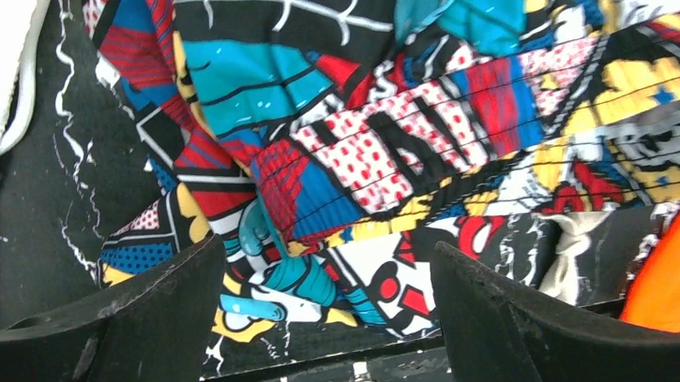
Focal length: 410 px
In the photo, the white drawstring at 26,78 is found to the left of the gripper.
In the left-right direction, the printed fabric at 350,145 is displaced from the claw by 0.4 inches to the right.
